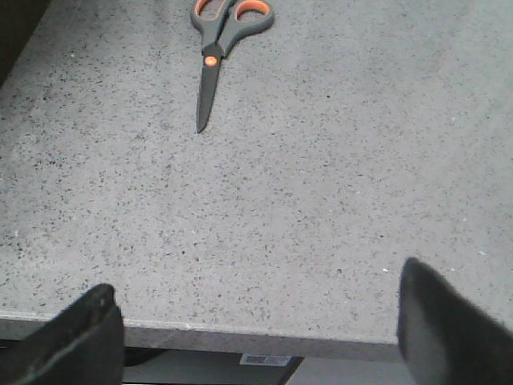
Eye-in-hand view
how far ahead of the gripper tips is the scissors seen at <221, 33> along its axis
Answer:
~35.5 cm
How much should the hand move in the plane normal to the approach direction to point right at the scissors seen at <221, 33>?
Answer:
3.7 cm to the left / 5.5 cm up
